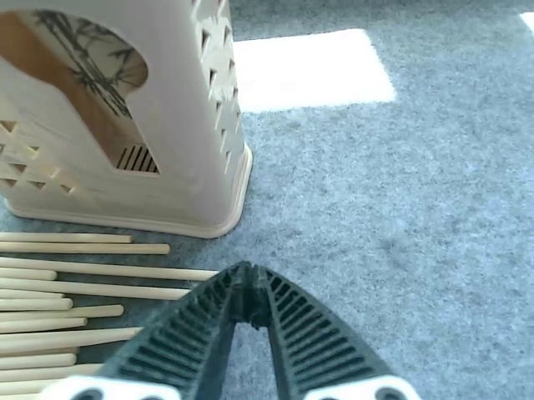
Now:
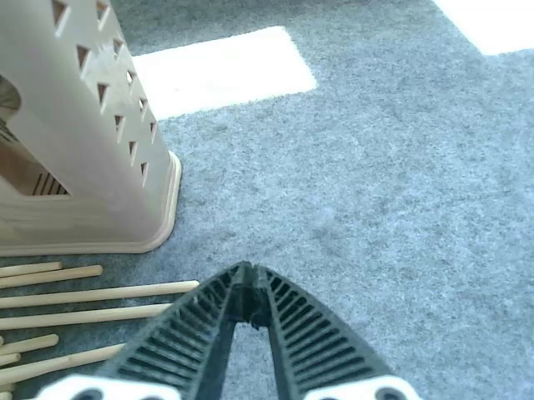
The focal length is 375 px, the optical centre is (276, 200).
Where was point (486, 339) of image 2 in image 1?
out of view
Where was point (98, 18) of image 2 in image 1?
[218, 4]
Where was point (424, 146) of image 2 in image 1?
[503, 169]
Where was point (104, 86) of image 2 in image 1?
[213, 72]
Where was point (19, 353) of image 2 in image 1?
[86, 318]
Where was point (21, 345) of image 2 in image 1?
[88, 310]
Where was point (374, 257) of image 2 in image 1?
[441, 277]
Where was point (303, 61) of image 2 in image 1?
[381, 67]
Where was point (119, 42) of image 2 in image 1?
[228, 31]
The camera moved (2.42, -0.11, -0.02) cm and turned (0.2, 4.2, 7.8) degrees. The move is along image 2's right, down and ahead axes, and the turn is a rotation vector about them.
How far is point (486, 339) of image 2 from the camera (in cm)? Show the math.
In image 1: out of view, so can't triangulate
Depth by eye ≈ 18.2 cm
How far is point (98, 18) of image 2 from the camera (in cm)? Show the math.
In image 1: (218, 4)
Lens distortion: small
Without the rotation = (218, 4) rotated by (-0.2, -4.2, -7.8) degrees = (163, 14)
Disparity in x = 163 - 98 = 65 px
Pixels from centre = 163 - 276 = -113 px
Depth = (focal length · move right - pixels from centre · move ahead) / disparity = (375 · 2.42 - (-113) · (-0.02)) / 65 = (907.5 - 2.26) / 65 = 905.24 / 65 = 13.9 cm
